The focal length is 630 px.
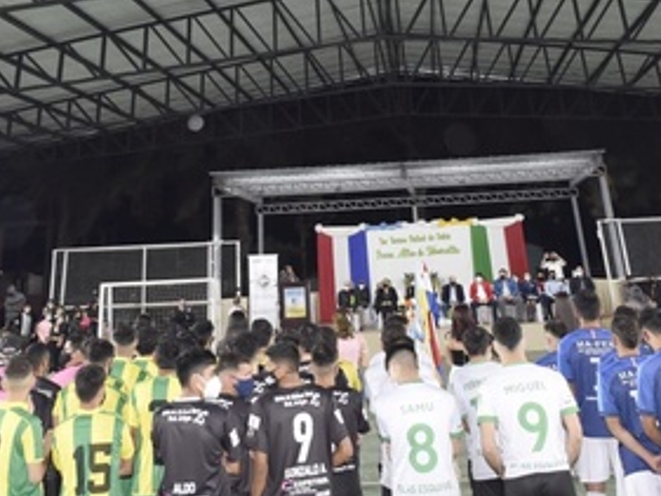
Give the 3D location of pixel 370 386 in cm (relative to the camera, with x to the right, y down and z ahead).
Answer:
(32, 112, 500)

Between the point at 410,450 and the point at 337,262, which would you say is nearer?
the point at 410,450

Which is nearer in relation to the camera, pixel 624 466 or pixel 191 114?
pixel 624 466

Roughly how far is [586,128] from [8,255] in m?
19.9

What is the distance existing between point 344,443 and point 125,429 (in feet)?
4.47

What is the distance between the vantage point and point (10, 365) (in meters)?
3.81

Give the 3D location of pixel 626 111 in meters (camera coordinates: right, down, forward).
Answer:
(9.59, -4.38, 20.79)

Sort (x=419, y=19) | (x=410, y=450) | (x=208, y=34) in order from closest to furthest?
(x=410, y=450) → (x=208, y=34) → (x=419, y=19)

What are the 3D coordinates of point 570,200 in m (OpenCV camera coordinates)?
(7.79, -1.49, 20.69)

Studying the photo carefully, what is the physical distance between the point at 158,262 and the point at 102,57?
608 cm

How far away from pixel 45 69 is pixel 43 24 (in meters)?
2.63

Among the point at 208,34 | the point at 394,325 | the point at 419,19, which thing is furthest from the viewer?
the point at 419,19

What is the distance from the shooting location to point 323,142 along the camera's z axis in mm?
21745

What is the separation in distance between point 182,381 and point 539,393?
211 centimetres

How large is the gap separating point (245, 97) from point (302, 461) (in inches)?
732

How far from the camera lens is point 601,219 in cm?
1923

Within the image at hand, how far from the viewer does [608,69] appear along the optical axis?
19.7 metres

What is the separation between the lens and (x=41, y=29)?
14.5m

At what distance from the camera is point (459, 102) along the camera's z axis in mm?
21668

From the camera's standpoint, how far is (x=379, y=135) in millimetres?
21662

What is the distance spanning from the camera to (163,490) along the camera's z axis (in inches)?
135

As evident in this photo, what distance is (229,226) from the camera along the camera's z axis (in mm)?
21433
